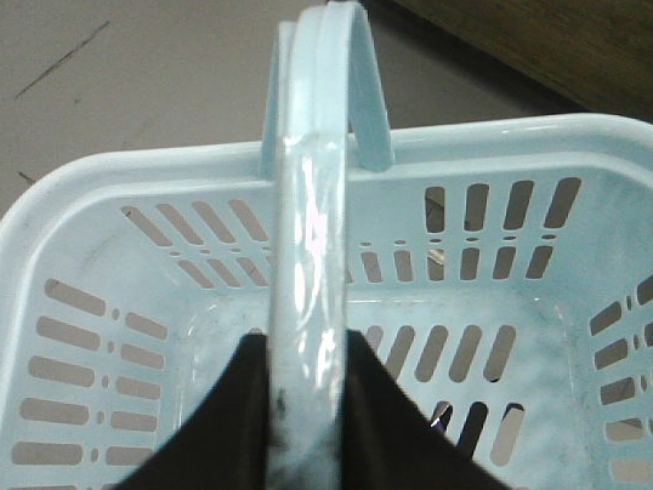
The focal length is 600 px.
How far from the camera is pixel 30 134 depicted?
1.291 meters

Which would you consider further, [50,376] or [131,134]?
[131,134]

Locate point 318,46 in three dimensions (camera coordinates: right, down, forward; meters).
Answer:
(-0.002, -0.042, 0.125)

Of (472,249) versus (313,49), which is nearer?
(313,49)

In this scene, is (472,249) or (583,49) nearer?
(472,249)

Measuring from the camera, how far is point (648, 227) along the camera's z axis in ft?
0.740

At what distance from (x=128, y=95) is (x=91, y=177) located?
1185 millimetres

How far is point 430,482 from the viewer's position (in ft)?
0.235

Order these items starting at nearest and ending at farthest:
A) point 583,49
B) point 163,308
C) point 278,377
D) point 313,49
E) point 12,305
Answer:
point 278,377
point 313,49
point 12,305
point 163,308
point 583,49

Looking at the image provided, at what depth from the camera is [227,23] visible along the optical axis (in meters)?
1.438

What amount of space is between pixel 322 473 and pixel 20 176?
1336 millimetres

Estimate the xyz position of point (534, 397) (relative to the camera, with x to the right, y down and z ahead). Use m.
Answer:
(0.105, 0.077, 0.314)

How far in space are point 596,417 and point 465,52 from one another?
115.3 cm

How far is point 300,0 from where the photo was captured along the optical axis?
4.682 feet

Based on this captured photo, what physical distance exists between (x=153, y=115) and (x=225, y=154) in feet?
3.803

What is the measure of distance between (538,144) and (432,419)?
15.9 cm

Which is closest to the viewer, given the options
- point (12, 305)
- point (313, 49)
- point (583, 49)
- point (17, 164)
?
point (313, 49)

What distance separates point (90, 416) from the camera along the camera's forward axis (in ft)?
0.928

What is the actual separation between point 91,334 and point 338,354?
0.225 meters

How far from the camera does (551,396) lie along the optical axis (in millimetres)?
312

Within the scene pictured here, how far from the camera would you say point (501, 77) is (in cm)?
141.7

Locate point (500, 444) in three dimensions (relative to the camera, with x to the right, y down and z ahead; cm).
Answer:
(8.9, 10.3, 32.0)

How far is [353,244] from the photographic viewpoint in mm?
294
